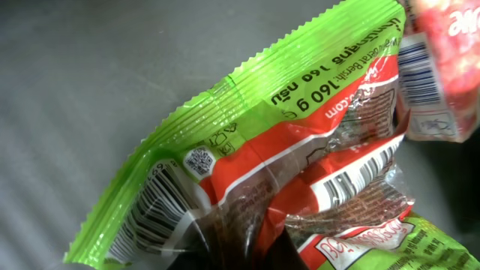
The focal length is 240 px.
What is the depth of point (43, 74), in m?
0.088
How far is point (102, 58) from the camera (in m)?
0.091
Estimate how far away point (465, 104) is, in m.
0.093
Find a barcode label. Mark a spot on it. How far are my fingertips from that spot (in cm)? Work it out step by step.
Where the fingertips would meet: pixel (238, 221), depth ≈ 9.5 cm
Barcode label: pixel (199, 161), depth ≈ 8.6 cm
Forward = object depth − fingertip depth = 8.6 − 9.5 = -0.9 cm
Right of the fingertips ≈ -1.4 cm
Down from the fingertips ≈ -2.5 cm
Distance = √(forward² + right² + down²) = √((-0.9)² + (-1.4)² + (-2.5)²) = 3.0 cm
